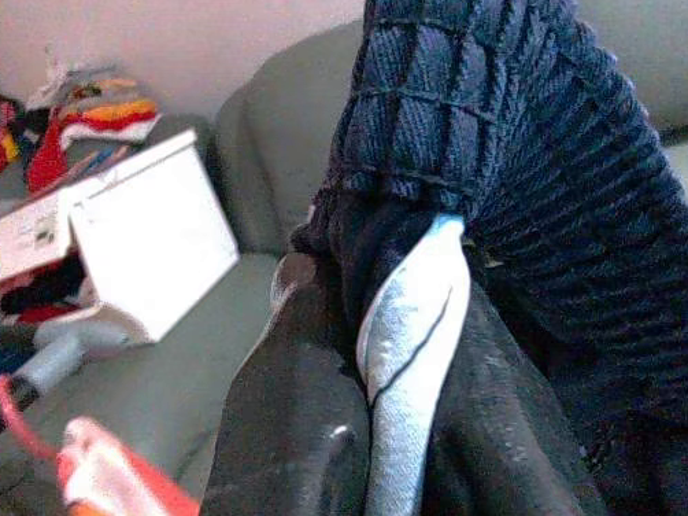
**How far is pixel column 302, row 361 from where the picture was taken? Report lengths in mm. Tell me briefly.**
Relative to the camera, pixel column 302, row 361 sits at a depth of 63 mm.

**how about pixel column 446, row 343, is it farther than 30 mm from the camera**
yes

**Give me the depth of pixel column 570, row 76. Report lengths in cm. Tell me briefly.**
Seen from the camera, pixel column 570, row 76 lies at a depth of 9.0 cm.

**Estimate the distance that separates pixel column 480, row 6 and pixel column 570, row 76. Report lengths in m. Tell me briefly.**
The straight-line distance between pixel column 480, row 6 and pixel column 570, row 76 is 0.026 m.

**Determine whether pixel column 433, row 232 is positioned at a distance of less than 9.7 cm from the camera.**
yes

